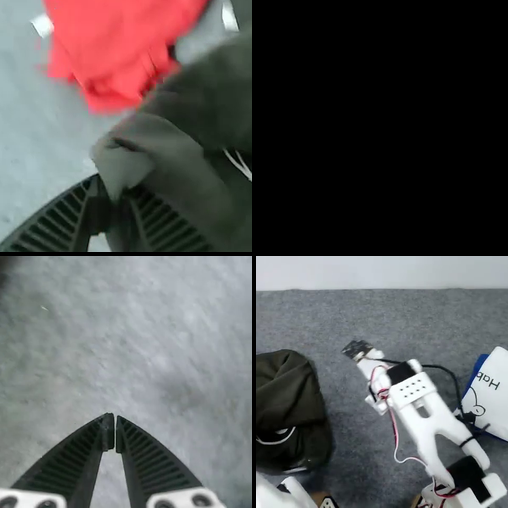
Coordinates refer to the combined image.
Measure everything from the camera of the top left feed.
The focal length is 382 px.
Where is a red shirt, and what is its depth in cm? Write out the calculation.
Position in the image: (118, 16)
Opposite edges: (47, 14), (193, 25)
Size in the image = √((193 − 47)² + (25 − 14)²) = 146 px
Real size ≈ 13.6 cm
Depth = focal length × real size / size in the image = 382 × 13.6 / 146 = 35.6 cm
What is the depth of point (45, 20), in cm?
35.5
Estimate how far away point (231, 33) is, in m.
0.320
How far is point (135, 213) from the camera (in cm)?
10.7
